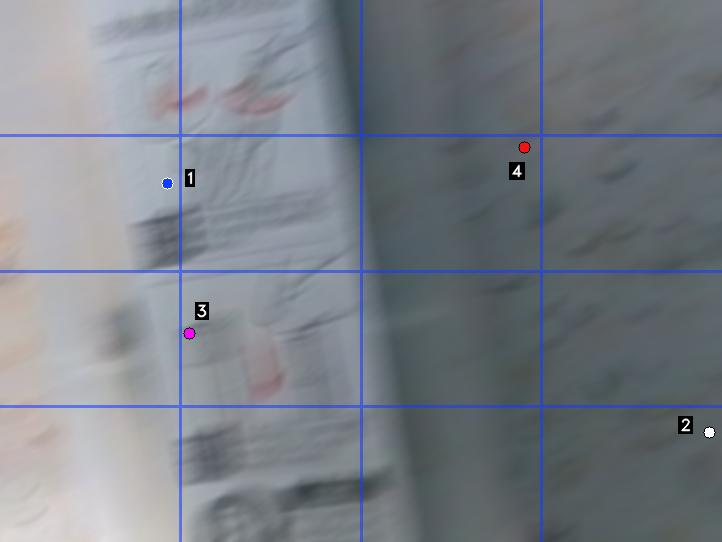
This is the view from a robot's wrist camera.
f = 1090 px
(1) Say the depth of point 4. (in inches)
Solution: Roughly 4.7 in
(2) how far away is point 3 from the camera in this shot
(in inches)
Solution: Roughly 4.3 in
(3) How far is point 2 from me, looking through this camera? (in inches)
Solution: Roughly 4.6 in
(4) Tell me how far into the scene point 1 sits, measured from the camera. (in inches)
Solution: Roughly 4.3 in
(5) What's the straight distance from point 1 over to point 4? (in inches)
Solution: Roughly 1.5 in
